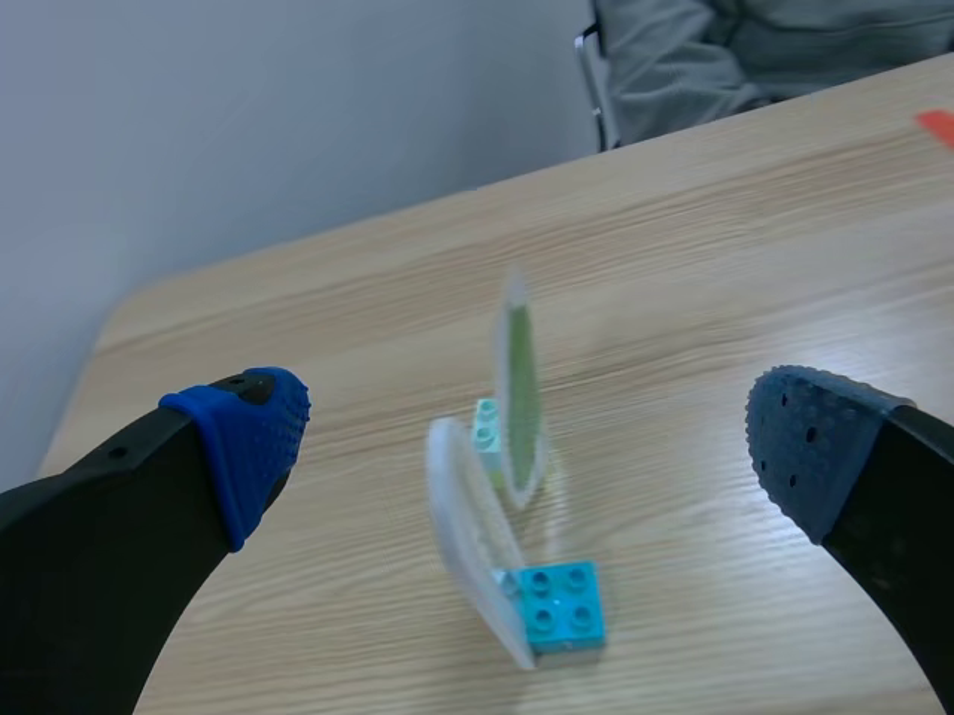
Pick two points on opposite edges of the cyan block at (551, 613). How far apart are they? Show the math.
True size ~ 3.6 cm
Edges: (546, 565), (555, 651)
Size in pixels = sqrt((555 - 546)**2 + (651 - 565)**2) = 86 px
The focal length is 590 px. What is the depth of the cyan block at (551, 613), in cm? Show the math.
Depth = focal length * true size / size in pixels = 590 * 3.6 / 86 = 24.7 cm
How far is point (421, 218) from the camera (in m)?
0.49
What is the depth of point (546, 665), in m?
0.26
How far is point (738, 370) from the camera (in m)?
0.32
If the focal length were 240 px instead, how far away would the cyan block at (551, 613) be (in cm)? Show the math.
Depth = focal length * true size / size in pixels = 240 * 3.6 / 86 = 10.0 cm
